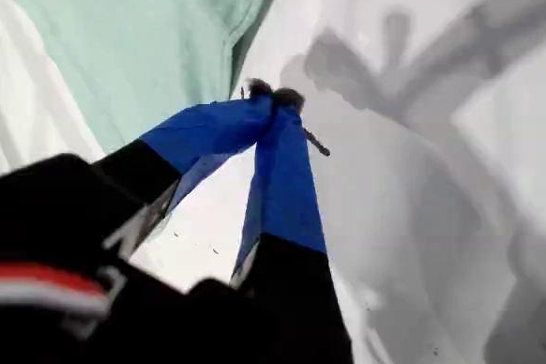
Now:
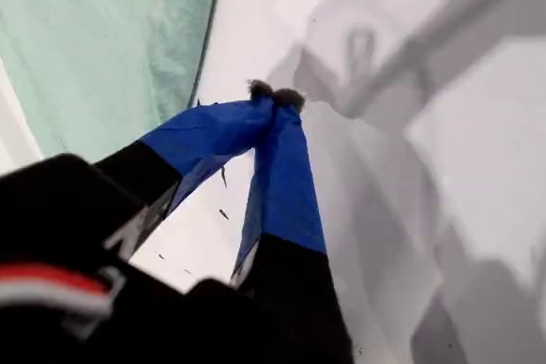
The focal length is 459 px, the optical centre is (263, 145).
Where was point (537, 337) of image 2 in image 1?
out of view
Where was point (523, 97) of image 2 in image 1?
out of view
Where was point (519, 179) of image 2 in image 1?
out of view
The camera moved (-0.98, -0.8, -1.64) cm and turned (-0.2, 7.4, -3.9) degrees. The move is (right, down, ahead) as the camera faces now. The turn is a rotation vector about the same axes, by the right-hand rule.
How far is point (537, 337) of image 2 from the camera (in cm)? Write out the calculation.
In image 1: out of view, so can't triangulate
Depth ≈ 14.4 cm
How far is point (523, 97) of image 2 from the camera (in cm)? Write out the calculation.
In image 1: out of view, so can't triangulate
Depth ≈ 12.7 cm
